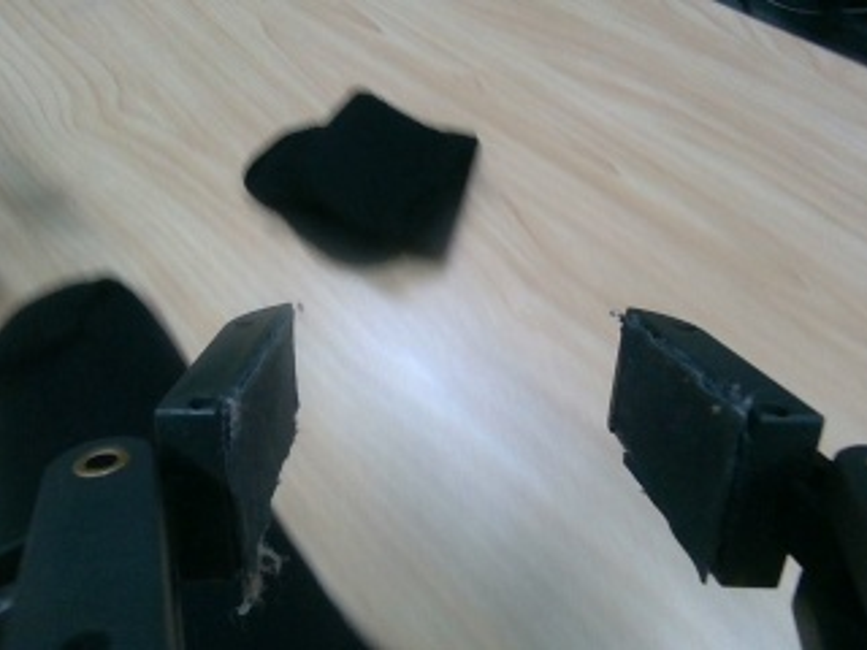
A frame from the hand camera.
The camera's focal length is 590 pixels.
Poking the folded sock seen at x=367, y=174 so it drifts toward the flat sock seen at x=69, y=394: right or left side, as the camera sees it? -> right
If the folded sock seen at x=367, y=174 slides left in the image, does the sideways gap between it and the flat sock seen at x=69, y=394 get smaller? -> yes
Sorting the folded sock seen at x=367, y=174 and the flat sock seen at x=69, y=394 by pixel row counted from the top, largest first, which ends up first in the list: the flat sock seen at x=69, y=394 or the folded sock seen at x=367, y=174? -> the flat sock
If the image is covered over from the bottom upward, is the flat sock seen at x=69, y=394 hidden before the folded sock seen at x=367, y=174? -> yes
